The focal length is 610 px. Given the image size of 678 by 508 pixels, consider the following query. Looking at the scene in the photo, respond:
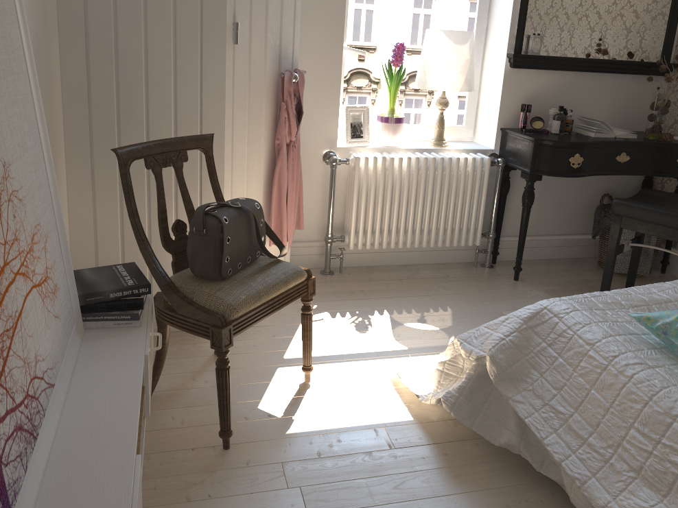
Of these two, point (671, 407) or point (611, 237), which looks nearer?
point (671, 407)

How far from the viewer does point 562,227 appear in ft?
12.5

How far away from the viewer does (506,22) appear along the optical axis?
3.28 metres

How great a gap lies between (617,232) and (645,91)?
46.2 inches

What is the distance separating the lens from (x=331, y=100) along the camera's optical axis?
3148 millimetres

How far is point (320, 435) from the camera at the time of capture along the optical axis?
207cm

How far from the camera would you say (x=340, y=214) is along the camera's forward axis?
3391 mm

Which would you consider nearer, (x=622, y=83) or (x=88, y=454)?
(x=88, y=454)

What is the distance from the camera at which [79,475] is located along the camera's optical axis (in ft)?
3.91

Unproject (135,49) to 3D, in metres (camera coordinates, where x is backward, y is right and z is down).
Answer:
(-2.23, -0.77, -0.78)

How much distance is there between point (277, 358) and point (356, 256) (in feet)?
3.67

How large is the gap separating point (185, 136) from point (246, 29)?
0.55 m

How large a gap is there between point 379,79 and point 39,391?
2.67 m

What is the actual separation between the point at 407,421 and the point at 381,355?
0.45m

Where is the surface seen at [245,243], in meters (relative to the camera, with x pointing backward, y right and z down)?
(-2.05, -0.32, -0.04)

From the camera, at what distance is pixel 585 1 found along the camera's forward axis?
331 cm

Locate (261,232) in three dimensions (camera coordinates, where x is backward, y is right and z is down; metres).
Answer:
(-2.15, -0.27, -0.08)

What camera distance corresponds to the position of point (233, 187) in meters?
2.56

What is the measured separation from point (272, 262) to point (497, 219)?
1.86m

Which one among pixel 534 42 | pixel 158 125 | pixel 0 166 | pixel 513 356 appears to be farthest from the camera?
pixel 534 42

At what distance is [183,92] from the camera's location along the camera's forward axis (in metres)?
2.33

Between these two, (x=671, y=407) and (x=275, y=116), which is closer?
(x=671, y=407)

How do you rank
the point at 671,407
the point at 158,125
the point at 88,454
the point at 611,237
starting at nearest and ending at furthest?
the point at 88,454 < the point at 671,407 < the point at 158,125 < the point at 611,237
